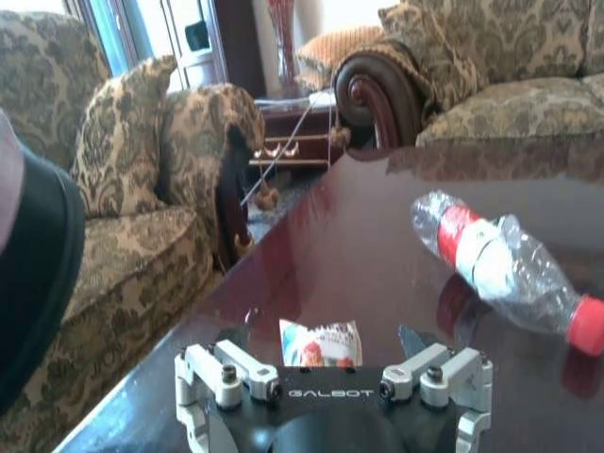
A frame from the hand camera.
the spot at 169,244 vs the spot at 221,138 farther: The spot at 221,138
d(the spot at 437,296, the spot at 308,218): 0.264 m
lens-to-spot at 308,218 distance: 0.546 m
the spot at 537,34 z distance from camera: 1.316 m
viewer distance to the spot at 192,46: 2.255 m
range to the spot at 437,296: 0.333 m
